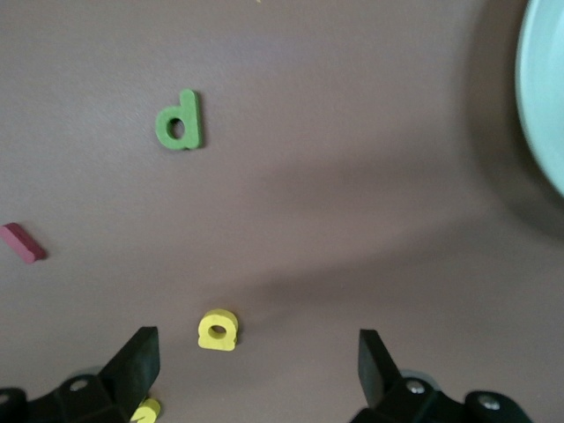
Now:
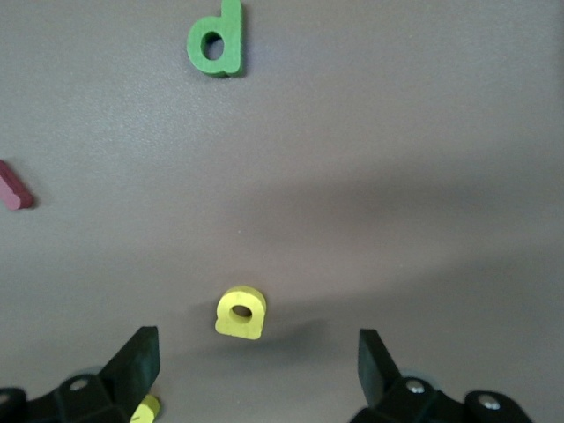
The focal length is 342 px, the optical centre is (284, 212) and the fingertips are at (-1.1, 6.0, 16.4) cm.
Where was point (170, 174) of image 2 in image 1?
[152, 225]
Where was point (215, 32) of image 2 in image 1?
[177, 118]
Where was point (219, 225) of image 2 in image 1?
[195, 263]
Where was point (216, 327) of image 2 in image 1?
[199, 343]
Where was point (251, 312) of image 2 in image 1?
[225, 330]
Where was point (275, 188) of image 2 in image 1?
[236, 232]
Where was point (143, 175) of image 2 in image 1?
[130, 228]
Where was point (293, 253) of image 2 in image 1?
[255, 282]
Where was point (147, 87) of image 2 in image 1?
[127, 162]
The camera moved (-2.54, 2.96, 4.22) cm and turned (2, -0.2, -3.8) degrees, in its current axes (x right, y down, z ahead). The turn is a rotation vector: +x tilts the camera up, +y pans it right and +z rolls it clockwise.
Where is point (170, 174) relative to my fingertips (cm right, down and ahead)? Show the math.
Same point in image 1: (152, 225)
Lens distortion: small
Corrected for the turn = (152, 225) rotated by (-2, 0.2, 3.8) degrees = (152, 228)
Disparity in y = 228 - 174 = 54 px
Pixels from centre = 228 - 212 = 16 px
Depth = (focal length × move down - pixels from centre × move ahead) / disparity = (342 × 2.96 - 16 × 4.22) / 54 = (1012.32 - 67.52) / 54 = 944.8 / 54 = 17.5 cm
Right of the camera = (x - centre x) × depth / focal length = (170 - 284) × 17.5 / 342 = -5.8 cm
Down from the camera = (y - centre y) × depth / focal length = (174 - 212) × 17.5 / 342 = -1.9 cm
From the fingertips = (right, down, depth) - fingertips = (-5.8, -1.9, 17.5) - (-1.1, 6.0, 16.4) = (-4.7, -7.9, 1.1) cm
Between the fingers? no
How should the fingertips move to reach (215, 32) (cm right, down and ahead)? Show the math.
Same point in image 1: (177, 118)
Lens distortion: small
Corrected for the turn = (177, 118) rotated by (-2, 0.2, 3.8) degrees = (185, 124)
Disparity in y = 124 - 32 = 92 px
Pixels from centre = 124 - 212 = -88 px
Depth = (focal length × move down - pixels from centre × move ahead) / disparity = (342 × 2.96 - (-88) × 4.22) / 92 = (1012.32 - (-371.36)) / 92 = 1383.68 / 92 = 15.0 cm
Right of the camera = (x - centre x) × depth / focal length = (215 - 284) × 15.0 / 342 = -3.0 cm
Down from the camera = (y - centre y) × depth / focal length = (32 - 212) × 15.0 / 342 = -7.9 cm
From the fingertips = (right, down, depth) - fingertips = (-3.0, -7.9, 15.0) - (-1.1, 6.0, 16.4) = (-1.9, -13.9, -1.4) cm
Between the fingers? no
